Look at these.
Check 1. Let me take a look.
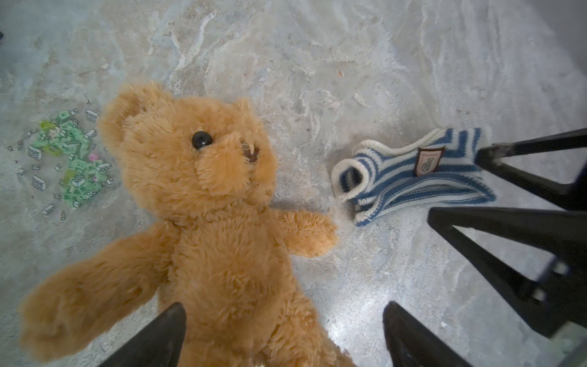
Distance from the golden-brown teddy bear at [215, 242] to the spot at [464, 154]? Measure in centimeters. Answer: 28.7 centimeters
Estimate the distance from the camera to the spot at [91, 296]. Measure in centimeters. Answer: 10.8 centimeters
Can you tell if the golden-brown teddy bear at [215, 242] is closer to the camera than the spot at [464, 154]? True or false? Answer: true
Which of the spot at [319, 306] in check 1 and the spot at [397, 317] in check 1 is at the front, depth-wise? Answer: the spot at [397, 317] in check 1
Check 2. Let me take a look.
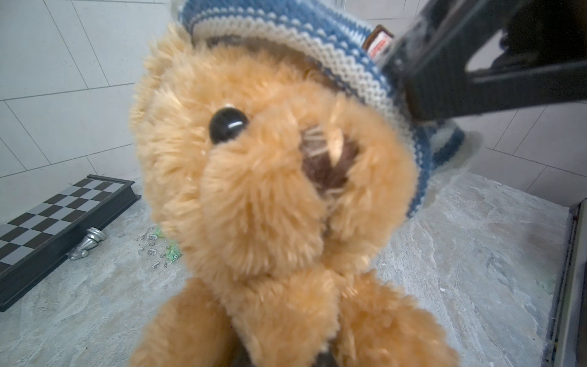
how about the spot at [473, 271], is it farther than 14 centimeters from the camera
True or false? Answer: true
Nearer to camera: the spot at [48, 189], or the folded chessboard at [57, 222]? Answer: the folded chessboard at [57, 222]
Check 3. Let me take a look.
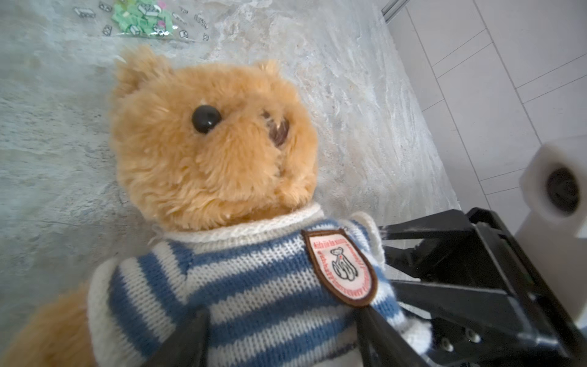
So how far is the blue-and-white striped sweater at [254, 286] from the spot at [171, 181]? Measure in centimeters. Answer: 5.9 centimeters
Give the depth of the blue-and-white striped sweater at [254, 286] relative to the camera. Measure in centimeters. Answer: 8.3 centimeters
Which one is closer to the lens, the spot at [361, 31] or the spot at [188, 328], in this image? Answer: the spot at [188, 328]
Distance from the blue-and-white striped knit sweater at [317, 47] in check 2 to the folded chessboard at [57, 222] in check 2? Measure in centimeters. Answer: 50.4 centimeters
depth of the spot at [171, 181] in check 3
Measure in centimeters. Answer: 9.6 centimeters
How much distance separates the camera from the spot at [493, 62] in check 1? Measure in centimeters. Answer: 29.4 centimeters
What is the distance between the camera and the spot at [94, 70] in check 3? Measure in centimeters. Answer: 15.4 centimeters
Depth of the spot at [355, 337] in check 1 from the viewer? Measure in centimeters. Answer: 21.8 centimeters
